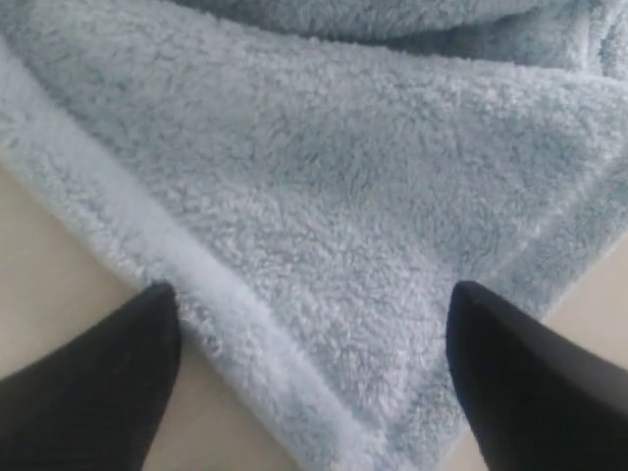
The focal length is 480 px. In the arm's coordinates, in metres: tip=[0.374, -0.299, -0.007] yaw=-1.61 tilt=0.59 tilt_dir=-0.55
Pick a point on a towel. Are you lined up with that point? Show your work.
Towel: at (310, 162)
Spot straight below the gripper: (311, 339)
Gap right in the picture ~ 0.001 m
Gap up in the picture ~ 0.048 m
Picture right, in the arm's axes = (cos(yaw), sin(yaw)) = (cos(-1.61), sin(-1.61)) = (-0.039, -0.999)
Picture up, in the arm's axes = (-sin(yaw), cos(yaw)) = (0.999, -0.039)
Move = gap right * picture right + gap up * picture up = 0.001 * (-0.039, -0.999) + 0.048 * (0.999, -0.039) = (0.048, -0.003) m
Target = tip + move = (0.374, -0.299) + (0.048, -0.003) = (0.422, -0.302) m
Distance to move = sqrt(0.048**2 + (-0.003)**2) = 0.048 m
Lined up (within 0.02 m)? 0.048 >= 0.02, so no
